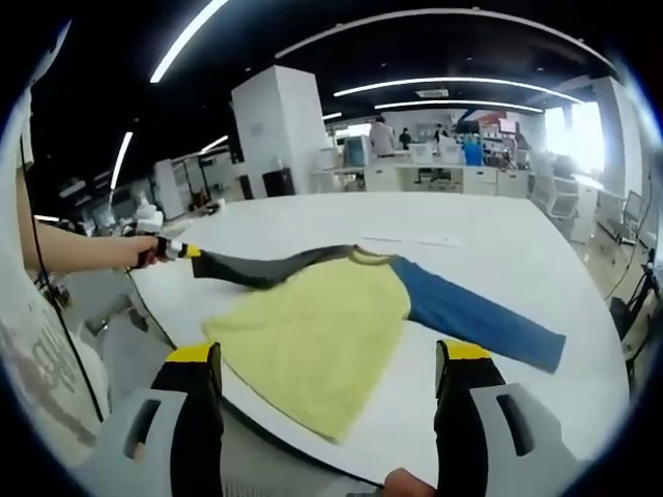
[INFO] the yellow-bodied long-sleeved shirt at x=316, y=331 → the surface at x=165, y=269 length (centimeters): 78.7
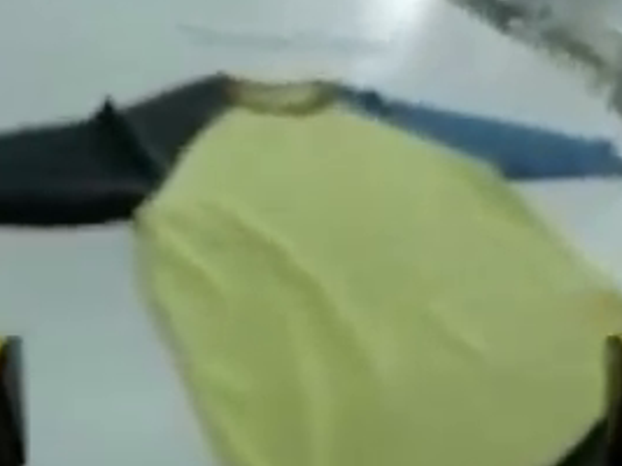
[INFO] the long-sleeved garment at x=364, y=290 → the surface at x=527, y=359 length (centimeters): 12.8
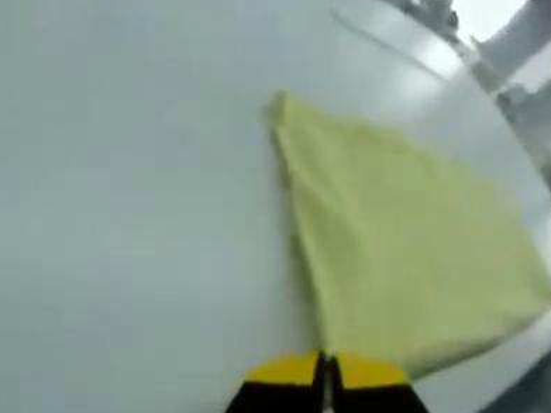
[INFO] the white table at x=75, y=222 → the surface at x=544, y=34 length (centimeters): 497.5
